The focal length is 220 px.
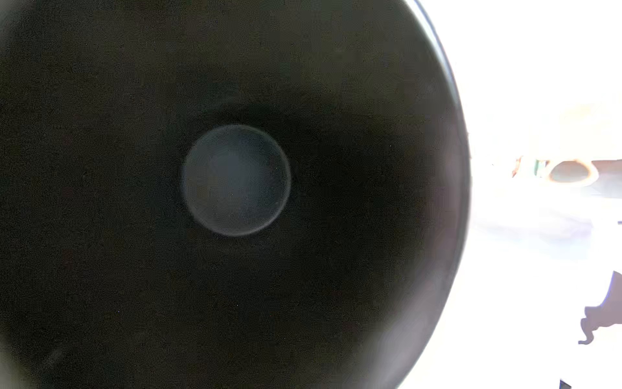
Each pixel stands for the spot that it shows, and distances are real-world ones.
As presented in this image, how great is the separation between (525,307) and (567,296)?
219 millimetres

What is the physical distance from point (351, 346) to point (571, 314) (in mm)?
719

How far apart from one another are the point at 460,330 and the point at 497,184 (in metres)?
0.171

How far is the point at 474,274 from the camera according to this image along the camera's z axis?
26.2 centimetres

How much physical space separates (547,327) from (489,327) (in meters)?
0.237

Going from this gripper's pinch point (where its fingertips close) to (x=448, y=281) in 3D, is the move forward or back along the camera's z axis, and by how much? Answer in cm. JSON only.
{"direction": "back", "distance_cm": 2.4}

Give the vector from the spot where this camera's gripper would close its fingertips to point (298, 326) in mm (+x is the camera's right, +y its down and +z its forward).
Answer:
(-6, 6, 0)

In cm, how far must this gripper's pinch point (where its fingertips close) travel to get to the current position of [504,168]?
31.5

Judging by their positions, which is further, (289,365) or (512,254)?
(512,254)

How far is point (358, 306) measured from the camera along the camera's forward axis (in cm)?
8.8

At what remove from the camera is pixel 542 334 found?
0.390 metres

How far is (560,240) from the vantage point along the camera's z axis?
1.361ft

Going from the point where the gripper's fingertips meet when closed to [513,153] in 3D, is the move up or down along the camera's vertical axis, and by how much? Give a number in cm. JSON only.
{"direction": "up", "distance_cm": 9.0}

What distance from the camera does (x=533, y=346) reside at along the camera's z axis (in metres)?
0.371

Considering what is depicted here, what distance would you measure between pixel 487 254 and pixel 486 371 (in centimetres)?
15.4

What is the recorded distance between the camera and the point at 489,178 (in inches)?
10.30

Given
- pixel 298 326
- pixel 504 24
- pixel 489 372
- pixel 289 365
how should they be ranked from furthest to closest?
pixel 489 372 > pixel 504 24 > pixel 298 326 > pixel 289 365

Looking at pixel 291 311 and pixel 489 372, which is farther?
pixel 489 372

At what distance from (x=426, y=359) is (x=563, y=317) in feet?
1.524

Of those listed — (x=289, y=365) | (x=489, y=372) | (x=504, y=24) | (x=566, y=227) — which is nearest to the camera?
(x=289, y=365)

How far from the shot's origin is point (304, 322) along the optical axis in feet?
0.309

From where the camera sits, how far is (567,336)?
1.534 feet

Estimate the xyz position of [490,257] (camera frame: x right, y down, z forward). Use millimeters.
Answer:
(227, 88, 281)

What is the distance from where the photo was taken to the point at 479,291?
27.2cm

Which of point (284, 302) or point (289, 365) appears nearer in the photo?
point (289, 365)

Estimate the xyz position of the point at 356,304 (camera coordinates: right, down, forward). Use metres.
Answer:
(0.017, 0.046, 0.089)

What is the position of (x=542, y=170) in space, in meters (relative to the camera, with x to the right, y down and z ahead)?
(0.362, -0.022, 0.344)
